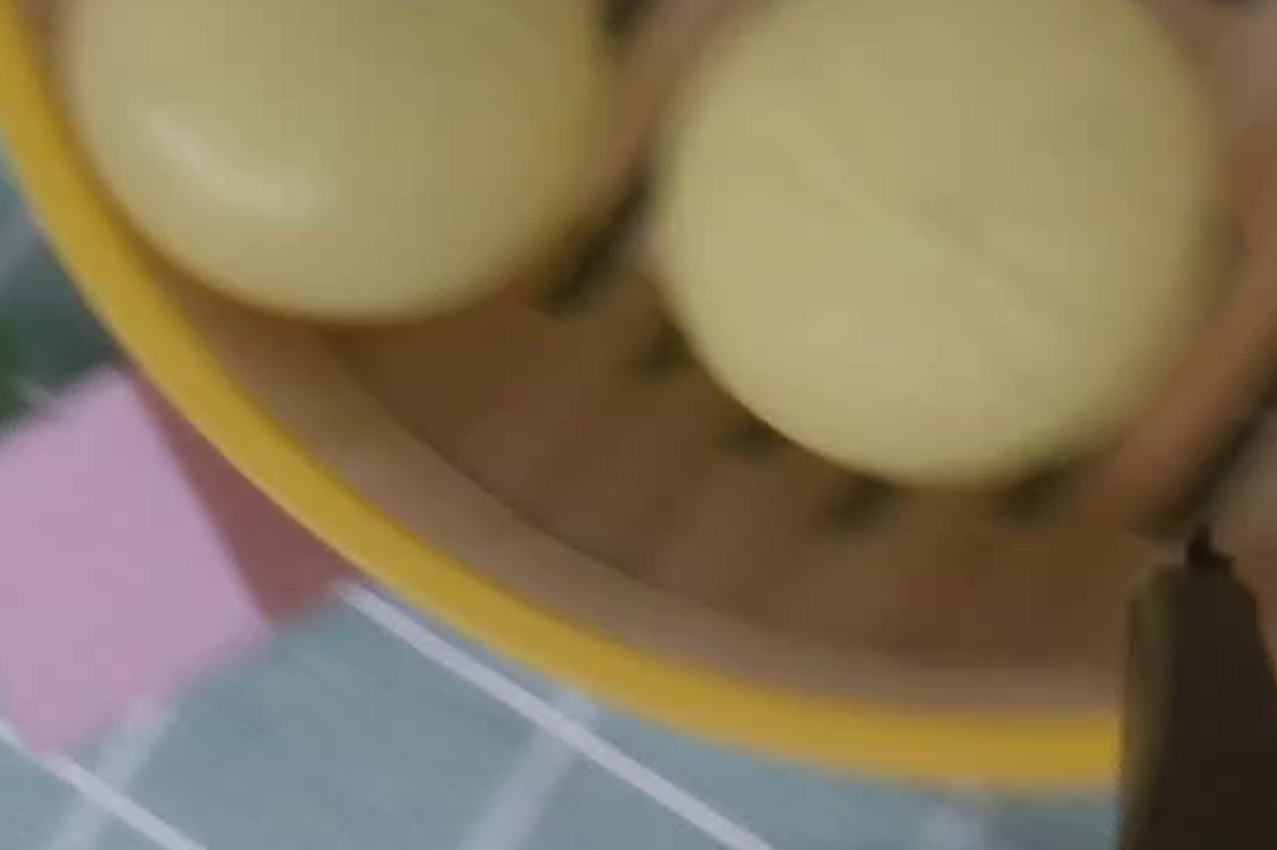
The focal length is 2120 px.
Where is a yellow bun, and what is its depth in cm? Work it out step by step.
Pixel: (331, 43)
Edges: (64, 18), (602, 116)
Size in pixels = √((602 − 64)² + (116 − 18)²) = 547 px
Real size ≈ 5.3 cm
Depth = focal length × real size ÷ size in pixels = 2120 × 5.3 ÷ 547 = 20.5 cm
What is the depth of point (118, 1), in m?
0.20
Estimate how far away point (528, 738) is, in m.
0.27
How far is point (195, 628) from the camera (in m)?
0.24
